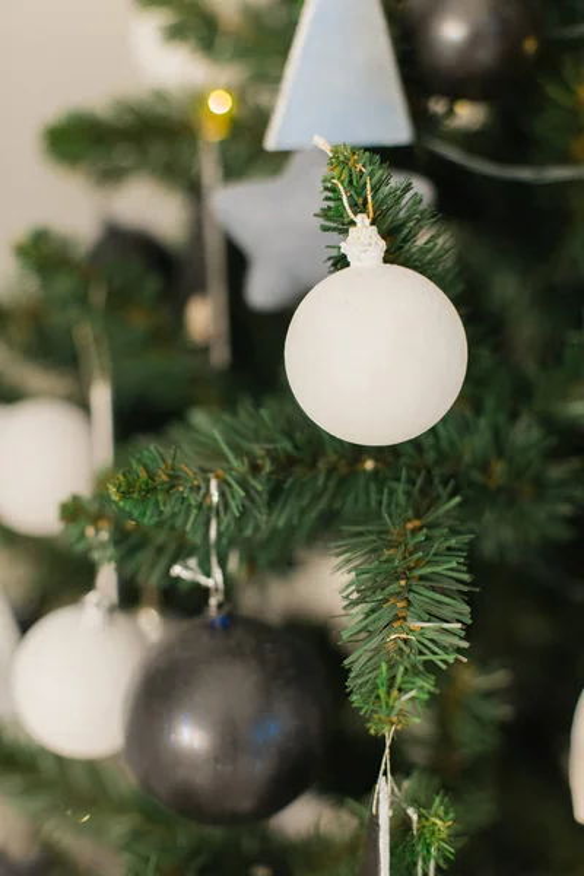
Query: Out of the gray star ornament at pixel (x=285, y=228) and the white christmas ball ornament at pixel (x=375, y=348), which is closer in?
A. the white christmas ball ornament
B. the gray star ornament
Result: A
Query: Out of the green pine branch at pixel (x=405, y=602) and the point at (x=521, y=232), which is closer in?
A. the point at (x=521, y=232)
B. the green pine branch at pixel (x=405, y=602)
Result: B
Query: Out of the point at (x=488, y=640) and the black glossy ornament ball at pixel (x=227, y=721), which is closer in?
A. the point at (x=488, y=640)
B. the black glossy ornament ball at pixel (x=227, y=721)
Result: B
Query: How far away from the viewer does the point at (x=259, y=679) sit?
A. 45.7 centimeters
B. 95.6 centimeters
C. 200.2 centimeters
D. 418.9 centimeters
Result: A
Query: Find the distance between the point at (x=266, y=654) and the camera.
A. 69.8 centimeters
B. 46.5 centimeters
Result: B
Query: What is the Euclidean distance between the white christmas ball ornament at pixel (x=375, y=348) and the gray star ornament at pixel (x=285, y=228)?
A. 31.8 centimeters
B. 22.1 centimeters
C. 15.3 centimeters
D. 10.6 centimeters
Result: C
